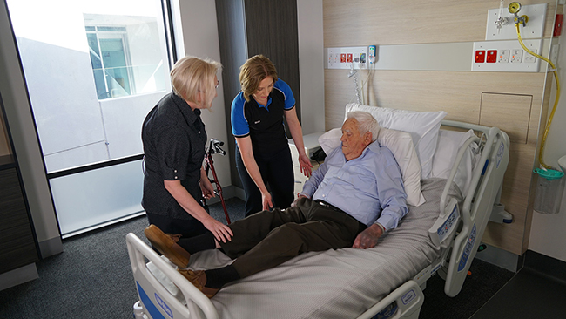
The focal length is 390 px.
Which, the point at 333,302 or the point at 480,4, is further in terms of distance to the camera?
the point at 480,4

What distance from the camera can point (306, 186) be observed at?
2373 mm

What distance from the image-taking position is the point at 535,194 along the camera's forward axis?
2.47 m

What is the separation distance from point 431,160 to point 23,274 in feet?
9.23

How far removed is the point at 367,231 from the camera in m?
1.89

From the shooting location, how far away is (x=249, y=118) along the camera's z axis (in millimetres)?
2342

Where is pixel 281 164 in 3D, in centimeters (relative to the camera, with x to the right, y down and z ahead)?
(-1, 3, 253)

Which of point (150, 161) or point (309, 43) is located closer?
point (150, 161)

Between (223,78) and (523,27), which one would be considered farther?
(223,78)

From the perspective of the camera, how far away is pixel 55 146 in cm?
311

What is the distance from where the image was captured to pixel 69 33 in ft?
9.98

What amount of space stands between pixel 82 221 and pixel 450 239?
117 inches

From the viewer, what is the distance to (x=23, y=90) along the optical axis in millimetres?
2736

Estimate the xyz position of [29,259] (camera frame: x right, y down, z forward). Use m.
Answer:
(-1.72, 0.68, 2.61)

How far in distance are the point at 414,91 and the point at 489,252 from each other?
4.10ft

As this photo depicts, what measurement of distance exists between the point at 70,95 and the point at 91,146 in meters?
0.46

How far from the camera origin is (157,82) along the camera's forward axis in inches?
140

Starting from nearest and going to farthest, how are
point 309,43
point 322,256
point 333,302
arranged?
point 333,302
point 322,256
point 309,43

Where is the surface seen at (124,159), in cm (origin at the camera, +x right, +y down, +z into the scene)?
(-143, 0, 346)

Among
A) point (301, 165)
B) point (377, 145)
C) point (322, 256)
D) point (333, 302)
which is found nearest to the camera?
point (333, 302)

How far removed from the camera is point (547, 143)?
7.72 feet

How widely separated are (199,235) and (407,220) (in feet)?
3.58

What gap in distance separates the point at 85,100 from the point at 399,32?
2.55 meters
